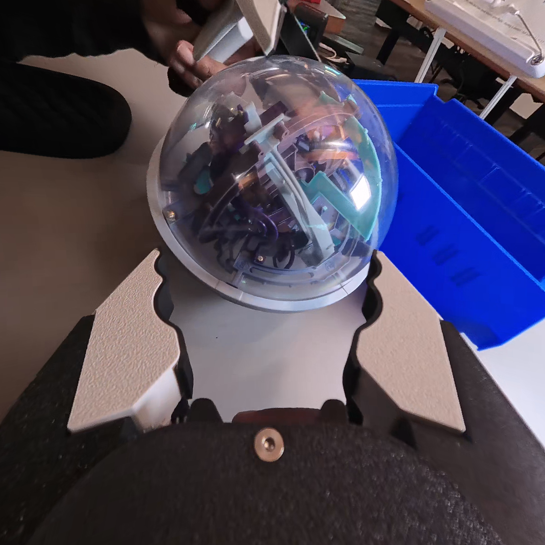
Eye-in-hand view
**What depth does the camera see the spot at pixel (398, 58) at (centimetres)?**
332.6 centimetres.

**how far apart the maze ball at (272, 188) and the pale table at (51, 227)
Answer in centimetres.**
~20.5 centimetres

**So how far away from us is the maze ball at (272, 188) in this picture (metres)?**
Roughly 0.119 metres from the viewpoint.

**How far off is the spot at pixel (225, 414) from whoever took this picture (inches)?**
I'd estimate 6.9 inches.

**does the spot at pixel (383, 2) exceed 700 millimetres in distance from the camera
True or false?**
true

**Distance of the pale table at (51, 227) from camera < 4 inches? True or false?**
false

